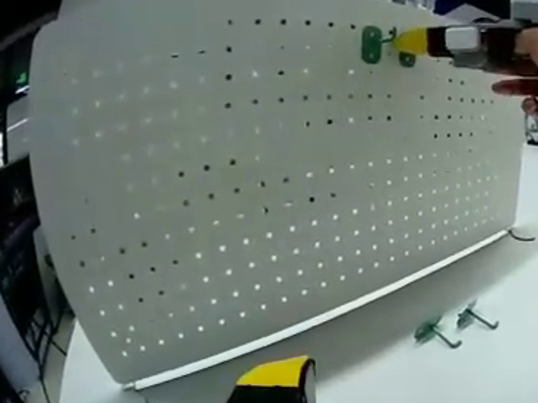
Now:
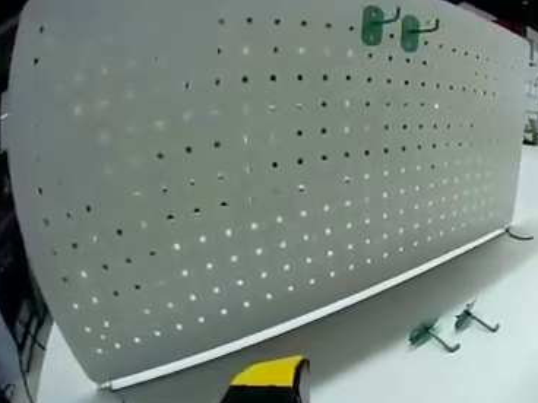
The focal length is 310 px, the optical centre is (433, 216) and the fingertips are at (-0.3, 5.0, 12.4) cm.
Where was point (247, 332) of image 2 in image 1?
[265, 332]
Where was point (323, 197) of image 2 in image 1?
[332, 207]
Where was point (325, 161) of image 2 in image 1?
[331, 173]
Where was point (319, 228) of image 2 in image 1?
[329, 235]
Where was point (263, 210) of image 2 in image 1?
[277, 221]
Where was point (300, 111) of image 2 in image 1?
[307, 129]
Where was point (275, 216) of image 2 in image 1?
[288, 226]
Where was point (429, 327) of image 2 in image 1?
[433, 325]
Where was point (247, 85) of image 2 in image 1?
[257, 107]
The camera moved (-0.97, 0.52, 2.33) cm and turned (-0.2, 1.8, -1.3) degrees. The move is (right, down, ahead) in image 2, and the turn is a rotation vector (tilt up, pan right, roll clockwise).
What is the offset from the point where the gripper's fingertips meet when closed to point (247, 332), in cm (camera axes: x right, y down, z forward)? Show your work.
Match in image 1: (265, 332)
Lens distortion: too large to triangulate
Depth by eye ≈ 26.3 cm
Right of the camera ≈ -19.2 cm
Down from the camera ≈ 12.1 cm
From the fingertips = (right, down, depth) − fingertips = (-19.2, 12.1, 26.3) − (-0.3, 5.0, 12.4) = (-18.9, 7.1, 13.9) cm
If I closed now, would that point be between the fingertips? no
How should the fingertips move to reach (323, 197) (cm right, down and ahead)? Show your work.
Match in image 1: (332, 207)
Lens distortion: small
Without the rotation = (332, 207) rotated by (0.2, -1.8, 1.3) degrees = (321, 203)
Shift in y = 203 − 197 = 6 px, too small to triangulate
Depth by eye ≈ 29.5 cm
Right of the camera ≈ -10.9 cm
Down from the camera ≈ -1.8 cm
From the fingertips = (right, down, depth) − fingertips = (-10.9, -1.8, 29.5) − (-0.3, 5.0, 12.4) = (-10.6, -6.8, 17.1) cm
If I closed now, would that point be between the fingertips? no
